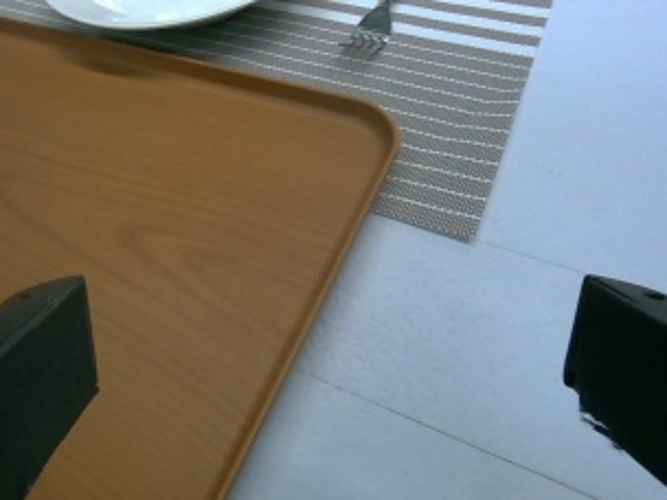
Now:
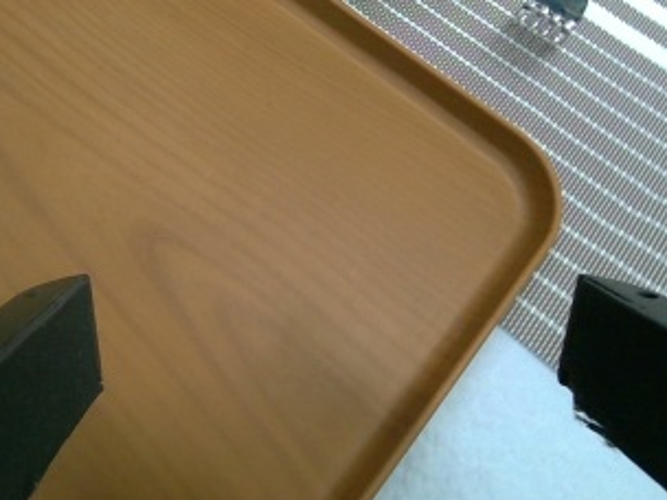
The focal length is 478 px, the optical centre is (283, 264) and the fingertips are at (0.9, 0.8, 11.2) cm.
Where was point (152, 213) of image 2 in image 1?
[129, 218]
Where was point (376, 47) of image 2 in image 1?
[255, 85]
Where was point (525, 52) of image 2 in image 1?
[359, 61]
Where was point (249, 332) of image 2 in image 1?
[209, 265]
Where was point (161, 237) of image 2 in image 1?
[138, 229]
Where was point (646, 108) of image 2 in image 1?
[451, 68]
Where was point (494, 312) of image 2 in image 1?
[366, 201]
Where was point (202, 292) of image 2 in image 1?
[172, 251]
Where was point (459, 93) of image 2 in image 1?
[314, 91]
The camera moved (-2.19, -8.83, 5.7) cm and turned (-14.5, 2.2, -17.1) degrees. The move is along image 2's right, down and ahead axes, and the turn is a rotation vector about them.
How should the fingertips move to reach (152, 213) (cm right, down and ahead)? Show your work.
Match in image 1: (129, 218)
Lens distortion: small
With the camera's turn undone = (129, 218) rotated by (14.5, -2.2, 17.1) degrees = (138, 39)
Parallax in y = 39 - 213 = -174 px
Pixels from centre = 39 - 264 = -225 px
Depth = (focal length * move down - pixels from centre * move ahead) / parallax = (478 * (-8.83) - (-225) * 5.7) / (-174) = (-4220.74 - (-1282.5)) / (-174) = -2938.24 / (-174) = 16.9 cm
Right of the camera = (x - centre x) * depth / focal length = (152 - 283) * 16.9 / 478 = -4.6 cm
Down from the camera = (y - centre y) * depth / focal length = (213 - 264) * 16.9 / 478 = -1.8 cm
From the fingertips = (right, down, depth) - fingertips = (-4.6, -1.8, 16.9) - (0.9, 0.8, 11.2) = (-5.5, -2.6, 5.7) cm
Between the fingers? no
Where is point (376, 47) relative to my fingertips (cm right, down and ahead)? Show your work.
Match in image 1: (255, 85)
Lens distortion: small
With the camera's turn undone = (255, 85) rotated by (14.5, -2.2, 17.1) degrees = (313, -73)
Parallax in y = -73 - 47 = -120 px
Pixels from centre = -73 - 264 = -337 px
Depth = (focal length * move down - pixels from centre * move ahead) / parallax = (478 * (-8.83) - (-337) * 5.7) / (-120) = (-4220.74 - (-1920.9)) / (-120) = -2299.84 / (-120) = 19.2 cm
Right of the camera = (x - centre x) * depth / focal length = (376 - 283) * 19.2 / 478 = 3.7 cm
Down from the camera = (y - centre y) * depth / focal length = (47 - 264) * 19.2 / 478 = -8.7 cm
From the fingertips = (right, down, depth) - fingertips = (3.7, -8.7, 19.2) - (0.9, 0.8, 11.2) = (2.8, -9.5, 8.0) cm
Between the fingers? no
